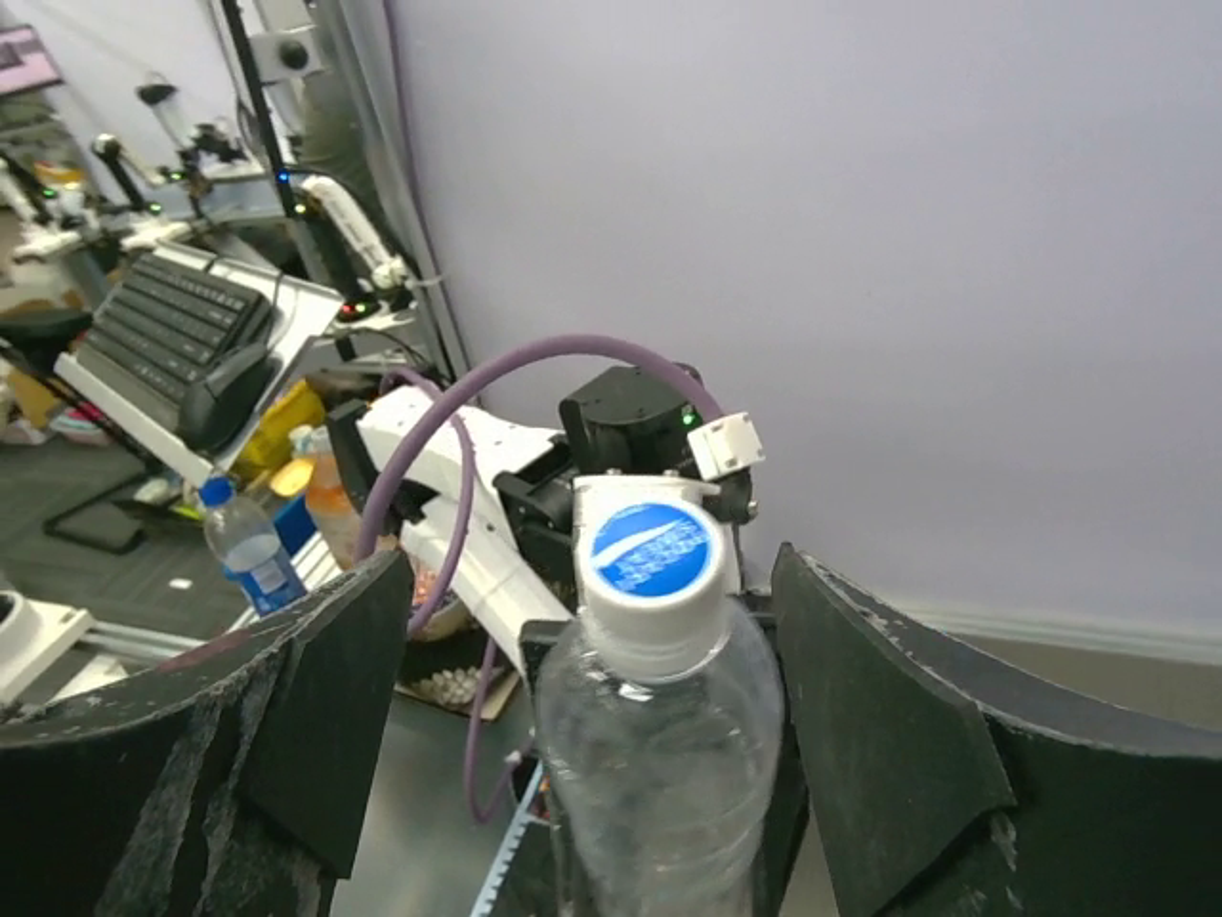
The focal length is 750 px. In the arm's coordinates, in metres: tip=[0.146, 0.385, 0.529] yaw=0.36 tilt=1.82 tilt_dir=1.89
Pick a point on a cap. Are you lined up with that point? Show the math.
Cap: at (650, 554)
Going straight down, the gripper lands at: (602, 611)
Offset right in the picture ≈ 0.012 m
Offset up in the picture ≈ 0.003 m
Picture right, in the arm's axes = (cos(yaw), sin(yaw)) = (cos(0.36), sin(0.36)) = (0.936, 0.352)
Picture up, in the arm's axes = (-sin(yaw), cos(yaw)) = (-0.352, 0.936)
Move = offset right · picture right + offset up · picture up = 0.012 · (0.936, 0.352) + 0.003 · (-0.352, 0.936) = (0.010, 0.007) m
Target = tip + move = (0.146, 0.385) + (0.010, 0.007) = (0.156, 0.392) m
Length of the move = √(0.010² + 0.007²) = 0.012 m
Lined up (within 0.02 m)? 0.012 < 0.02, so yes
